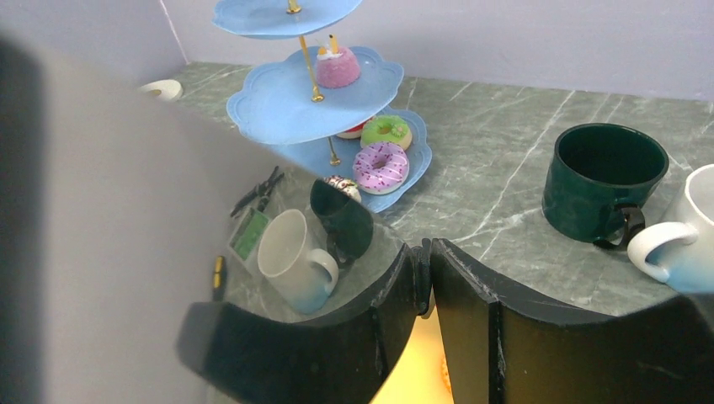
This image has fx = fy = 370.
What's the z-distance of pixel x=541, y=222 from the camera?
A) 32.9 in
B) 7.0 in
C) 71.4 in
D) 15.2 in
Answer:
D) 15.2 in
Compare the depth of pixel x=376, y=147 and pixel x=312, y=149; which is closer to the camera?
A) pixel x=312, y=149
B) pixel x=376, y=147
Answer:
B) pixel x=376, y=147
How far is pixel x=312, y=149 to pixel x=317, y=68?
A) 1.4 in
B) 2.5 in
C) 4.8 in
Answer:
C) 4.8 in
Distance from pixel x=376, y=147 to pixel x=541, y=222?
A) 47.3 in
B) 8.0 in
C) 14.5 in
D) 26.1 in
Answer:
B) 8.0 in
